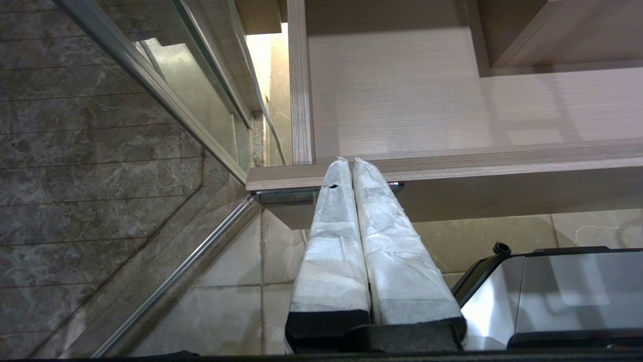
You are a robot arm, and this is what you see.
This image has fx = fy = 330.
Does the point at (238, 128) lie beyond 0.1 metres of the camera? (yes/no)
Yes.
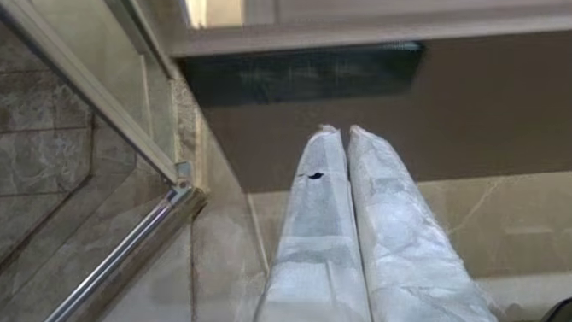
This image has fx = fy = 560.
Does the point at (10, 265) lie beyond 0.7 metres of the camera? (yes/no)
No.
